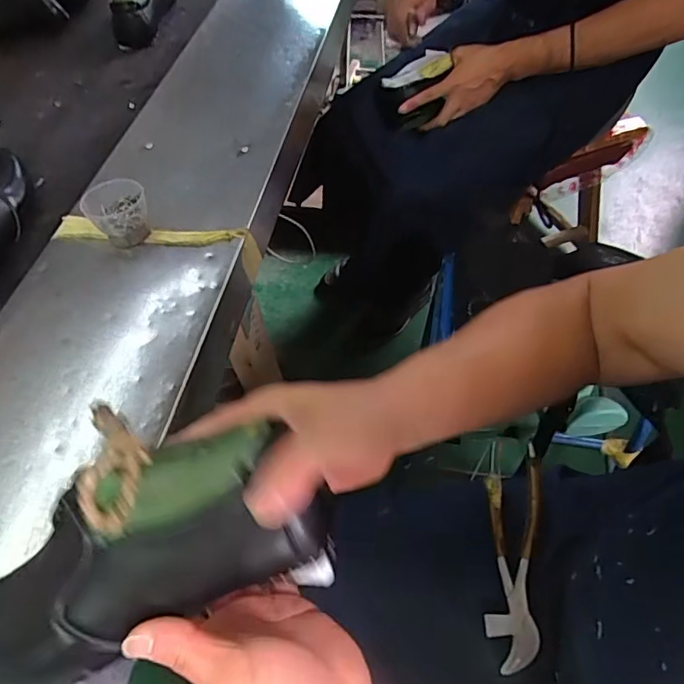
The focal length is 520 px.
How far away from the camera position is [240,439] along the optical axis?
0.958ft

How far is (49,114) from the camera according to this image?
825 millimetres

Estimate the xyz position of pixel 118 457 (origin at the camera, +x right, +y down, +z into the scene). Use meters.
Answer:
(-0.122, 0.063, 0.284)

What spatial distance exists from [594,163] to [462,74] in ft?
1.225

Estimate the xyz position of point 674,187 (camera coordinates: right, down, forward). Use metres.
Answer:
(1.060, -0.492, 1.672)

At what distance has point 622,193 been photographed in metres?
1.614

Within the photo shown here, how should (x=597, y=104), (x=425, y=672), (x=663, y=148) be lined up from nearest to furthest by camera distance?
(x=425, y=672), (x=597, y=104), (x=663, y=148)

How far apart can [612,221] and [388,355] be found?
0.837m

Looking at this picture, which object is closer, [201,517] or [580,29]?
[201,517]

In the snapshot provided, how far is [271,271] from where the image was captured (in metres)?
1.492

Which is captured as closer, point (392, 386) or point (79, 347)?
point (392, 386)

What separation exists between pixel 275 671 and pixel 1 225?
1.985ft

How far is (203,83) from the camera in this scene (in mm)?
752

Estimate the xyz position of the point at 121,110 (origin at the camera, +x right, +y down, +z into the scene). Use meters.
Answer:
(-0.346, -0.362, 0.821)

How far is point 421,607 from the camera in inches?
19.27

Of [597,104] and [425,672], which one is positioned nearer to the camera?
[425,672]

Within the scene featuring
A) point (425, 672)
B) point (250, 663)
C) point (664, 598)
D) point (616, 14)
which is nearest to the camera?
point (250, 663)

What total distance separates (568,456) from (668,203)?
117.6 cm

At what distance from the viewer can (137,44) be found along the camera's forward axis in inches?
36.41

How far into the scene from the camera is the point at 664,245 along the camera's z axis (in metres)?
1.574

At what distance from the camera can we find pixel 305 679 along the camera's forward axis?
26.2 centimetres

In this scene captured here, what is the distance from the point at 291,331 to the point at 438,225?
464 millimetres

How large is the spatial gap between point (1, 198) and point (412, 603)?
25.75 inches
